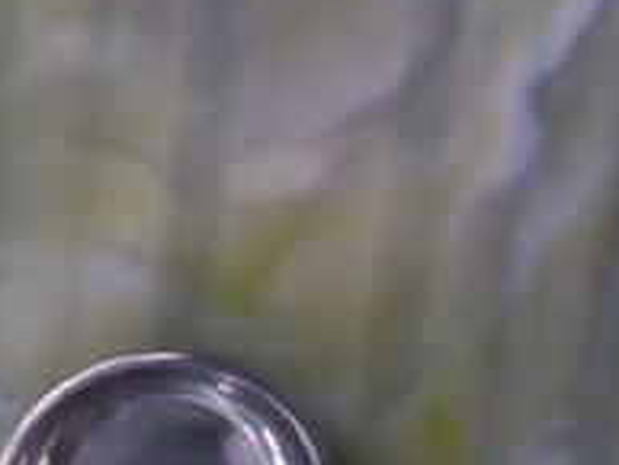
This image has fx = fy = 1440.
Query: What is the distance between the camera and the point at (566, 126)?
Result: 10.4 inches
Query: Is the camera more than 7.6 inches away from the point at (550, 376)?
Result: Yep
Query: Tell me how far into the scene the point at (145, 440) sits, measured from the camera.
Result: 10.5 inches
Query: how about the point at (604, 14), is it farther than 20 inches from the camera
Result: Nope
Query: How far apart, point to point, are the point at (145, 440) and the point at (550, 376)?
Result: 3.0 inches
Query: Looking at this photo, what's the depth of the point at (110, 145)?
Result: 10.4 inches
